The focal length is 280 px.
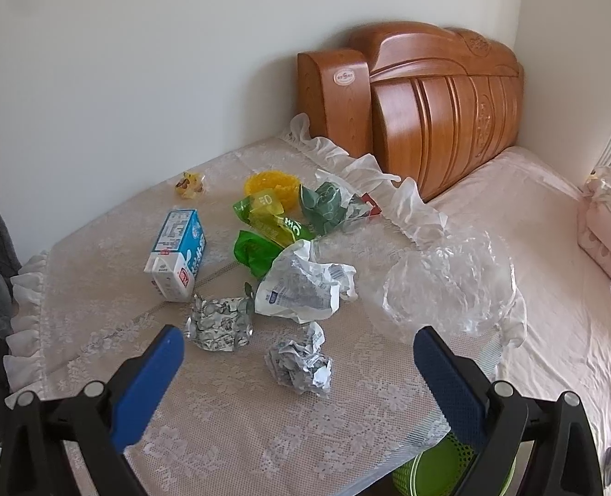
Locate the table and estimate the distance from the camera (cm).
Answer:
(235,451), 22.1 cm

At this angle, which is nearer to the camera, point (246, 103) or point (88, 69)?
point (88, 69)

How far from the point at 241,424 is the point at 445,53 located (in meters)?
0.97

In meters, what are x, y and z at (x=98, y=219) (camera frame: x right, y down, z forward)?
(-0.414, -0.060, 0.457)

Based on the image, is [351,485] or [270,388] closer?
[351,485]

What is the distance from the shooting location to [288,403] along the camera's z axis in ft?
0.84

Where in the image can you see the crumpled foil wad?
[300,365]

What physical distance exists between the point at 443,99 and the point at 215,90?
0.63 m

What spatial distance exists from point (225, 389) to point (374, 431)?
161mm

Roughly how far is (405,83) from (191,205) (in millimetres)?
574

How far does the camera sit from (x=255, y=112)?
21.83 inches

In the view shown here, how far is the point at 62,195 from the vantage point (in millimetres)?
388

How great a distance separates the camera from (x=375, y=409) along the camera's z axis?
0.814 feet

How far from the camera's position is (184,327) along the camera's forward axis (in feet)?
1.02

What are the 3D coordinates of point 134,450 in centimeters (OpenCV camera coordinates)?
(-18.6, 22.1, 20.6)

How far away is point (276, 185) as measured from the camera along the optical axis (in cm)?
41.1

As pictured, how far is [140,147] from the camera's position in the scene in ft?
1.48

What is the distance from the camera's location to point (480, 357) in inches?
10.88

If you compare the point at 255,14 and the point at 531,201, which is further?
the point at 531,201
